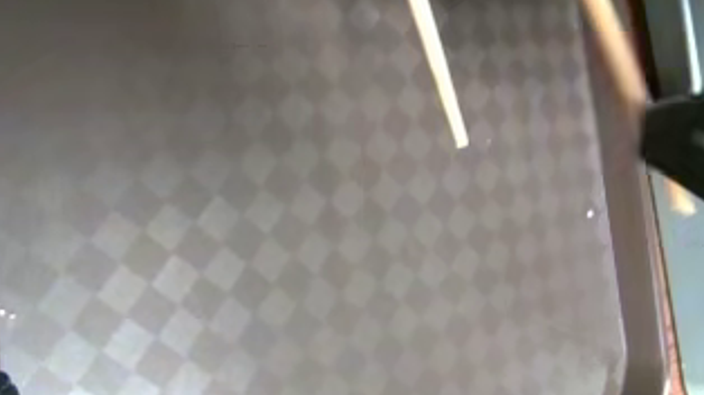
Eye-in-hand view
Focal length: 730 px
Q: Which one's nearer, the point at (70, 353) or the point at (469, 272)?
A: the point at (70, 353)
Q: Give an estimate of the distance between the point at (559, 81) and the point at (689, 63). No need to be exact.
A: 67 millimetres
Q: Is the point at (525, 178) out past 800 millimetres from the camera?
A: no
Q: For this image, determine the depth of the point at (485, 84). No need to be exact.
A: 321 millimetres
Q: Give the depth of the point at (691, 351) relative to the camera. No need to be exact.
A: 375 millimetres
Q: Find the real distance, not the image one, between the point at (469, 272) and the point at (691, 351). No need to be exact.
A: 147 millimetres
